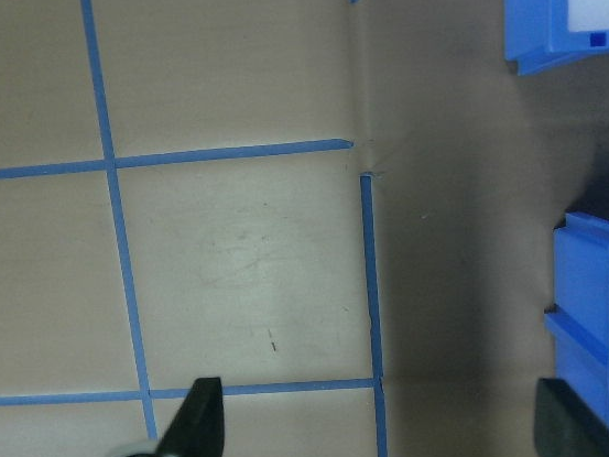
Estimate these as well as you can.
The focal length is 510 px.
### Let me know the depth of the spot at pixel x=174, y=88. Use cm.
Somewhere near 47.3 cm.

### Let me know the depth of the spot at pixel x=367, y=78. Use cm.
Somewhere near 45.4 cm.

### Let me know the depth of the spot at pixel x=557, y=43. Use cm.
Somewhere near 31.4 cm.

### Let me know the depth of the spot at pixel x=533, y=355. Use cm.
Somewhere near 48.5 cm.

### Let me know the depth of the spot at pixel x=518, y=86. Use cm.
Somewhere near 44.2 cm.

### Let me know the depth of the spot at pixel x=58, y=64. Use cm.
Somewhere near 47.9 cm.

